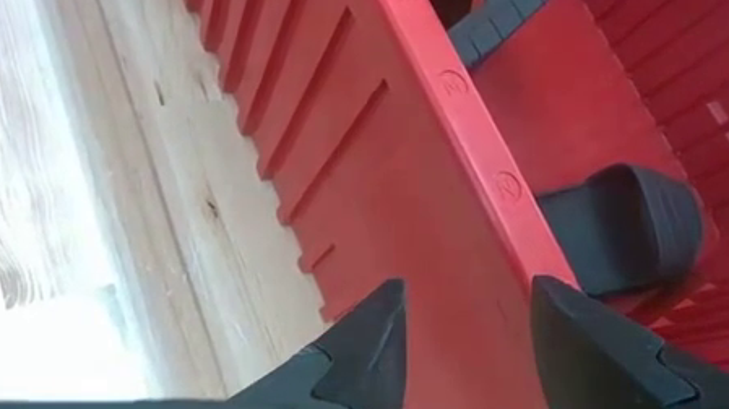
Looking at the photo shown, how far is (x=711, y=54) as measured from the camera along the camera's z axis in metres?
0.448

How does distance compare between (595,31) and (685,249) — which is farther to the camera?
(595,31)

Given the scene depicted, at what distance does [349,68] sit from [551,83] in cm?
34.2

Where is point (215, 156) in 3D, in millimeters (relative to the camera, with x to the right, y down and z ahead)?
(-89, -29, 330)

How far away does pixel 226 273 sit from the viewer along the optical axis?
1.000 ft

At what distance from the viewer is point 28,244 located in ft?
0.891

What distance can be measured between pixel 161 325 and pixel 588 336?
0.250m

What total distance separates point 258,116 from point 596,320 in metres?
0.263

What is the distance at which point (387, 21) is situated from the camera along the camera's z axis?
15.1 centimetres

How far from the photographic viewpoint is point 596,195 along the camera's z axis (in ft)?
1.310

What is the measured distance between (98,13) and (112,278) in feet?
0.544

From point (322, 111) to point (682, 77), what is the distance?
0.417 m

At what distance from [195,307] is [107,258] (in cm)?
5.0

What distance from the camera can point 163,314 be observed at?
0.283 metres

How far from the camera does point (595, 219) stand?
0.393 metres

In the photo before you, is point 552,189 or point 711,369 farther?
point 552,189

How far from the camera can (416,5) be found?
0.154m

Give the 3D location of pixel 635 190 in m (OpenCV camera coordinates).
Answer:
(0.205, -0.010, 0.377)

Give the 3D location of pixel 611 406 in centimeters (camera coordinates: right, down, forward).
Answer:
(3.3, 2.7, 6.8)

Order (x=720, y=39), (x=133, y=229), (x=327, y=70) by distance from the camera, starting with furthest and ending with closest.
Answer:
(x=720, y=39) > (x=133, y=229) > (x=327, y=70)

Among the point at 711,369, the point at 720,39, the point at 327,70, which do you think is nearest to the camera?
the point at 711,369

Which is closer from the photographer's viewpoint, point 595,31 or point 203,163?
point 203,163

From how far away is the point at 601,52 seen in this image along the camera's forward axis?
521 mm
